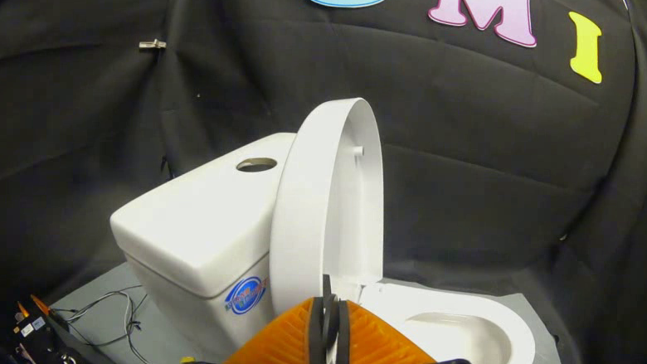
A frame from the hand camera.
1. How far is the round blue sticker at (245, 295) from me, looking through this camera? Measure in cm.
17.4 centimeters
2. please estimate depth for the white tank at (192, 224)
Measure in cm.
16.2 centimeters
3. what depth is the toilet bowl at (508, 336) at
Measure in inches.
13.4 inches
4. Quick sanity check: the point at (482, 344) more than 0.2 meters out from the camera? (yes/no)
yes
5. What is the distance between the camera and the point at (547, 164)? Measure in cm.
66.8 centimeters
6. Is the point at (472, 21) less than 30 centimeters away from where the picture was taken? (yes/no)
no
